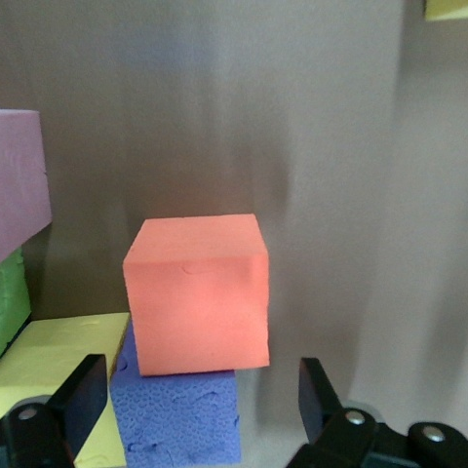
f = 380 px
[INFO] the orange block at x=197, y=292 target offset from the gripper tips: 2 millimeters left, 40 millimeters up, 5 millimeters back
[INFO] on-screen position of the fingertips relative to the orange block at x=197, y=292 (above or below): below
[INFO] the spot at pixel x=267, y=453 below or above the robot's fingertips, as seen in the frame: below
